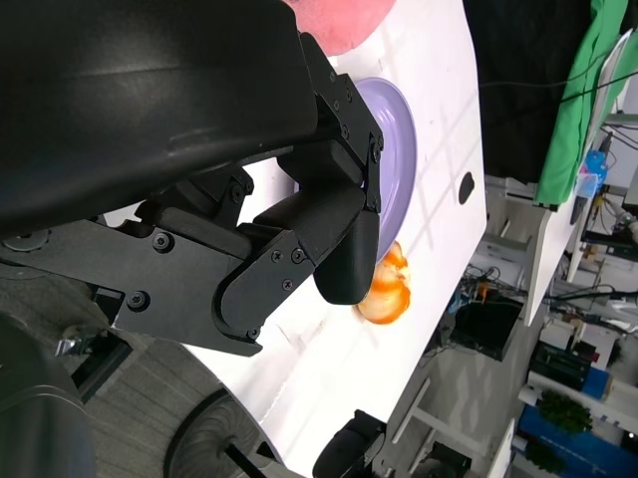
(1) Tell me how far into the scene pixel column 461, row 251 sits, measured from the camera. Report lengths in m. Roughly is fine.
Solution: 0.79
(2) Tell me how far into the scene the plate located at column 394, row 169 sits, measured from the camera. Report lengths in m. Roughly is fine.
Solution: 0.47
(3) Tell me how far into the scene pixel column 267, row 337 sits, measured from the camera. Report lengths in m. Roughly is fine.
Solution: 0.39
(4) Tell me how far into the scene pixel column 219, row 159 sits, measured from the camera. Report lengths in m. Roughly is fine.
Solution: 0.07
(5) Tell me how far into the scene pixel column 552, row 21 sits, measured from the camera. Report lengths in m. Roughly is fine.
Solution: 0.74
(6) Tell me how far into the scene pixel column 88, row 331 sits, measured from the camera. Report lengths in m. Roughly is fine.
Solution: 1.04
